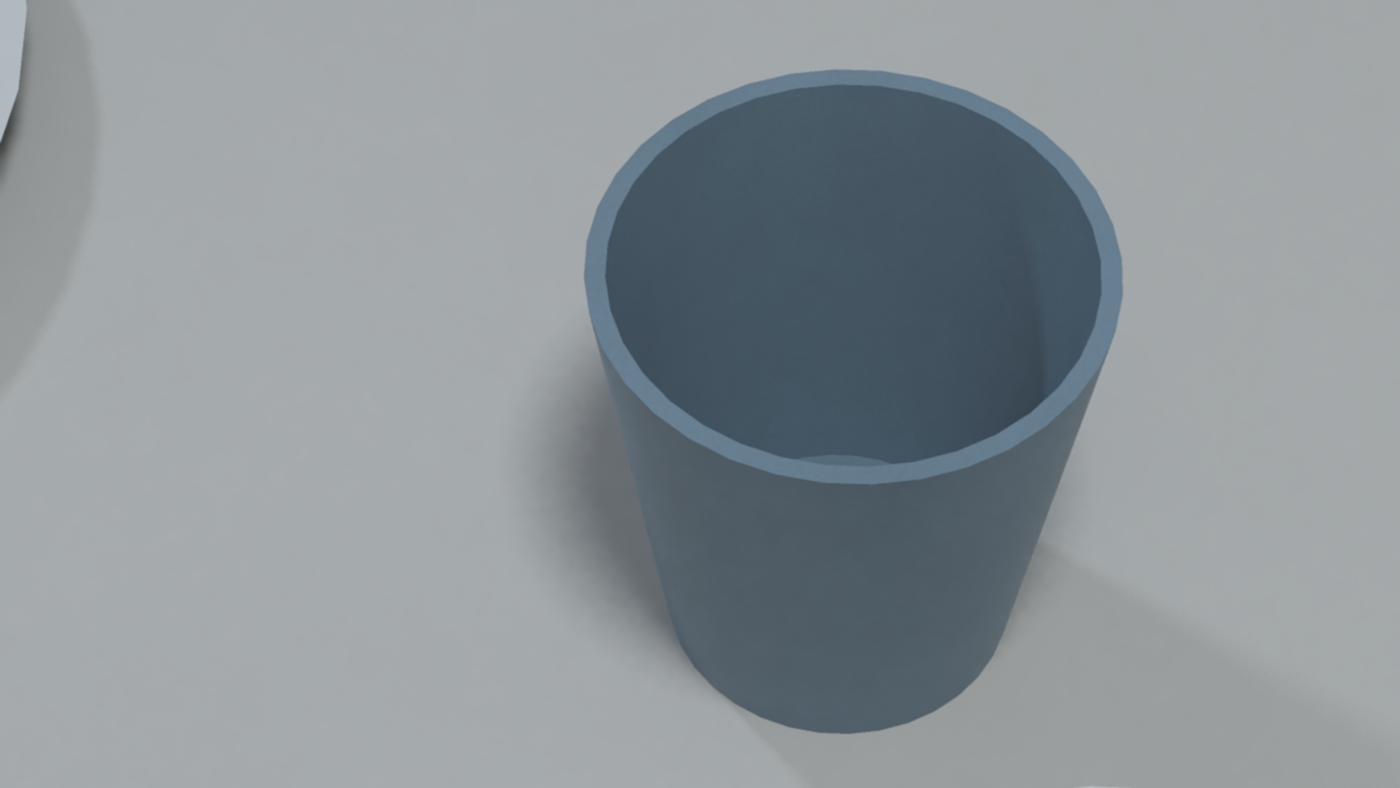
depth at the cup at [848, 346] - 25.2 inches
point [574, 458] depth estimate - 26.0 inches
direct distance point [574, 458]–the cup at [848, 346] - 2.0 inches
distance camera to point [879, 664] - 24.0 inches
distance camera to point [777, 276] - 24.7 inches
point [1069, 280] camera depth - 23.6 inches
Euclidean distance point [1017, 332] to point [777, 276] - 1.5 inches
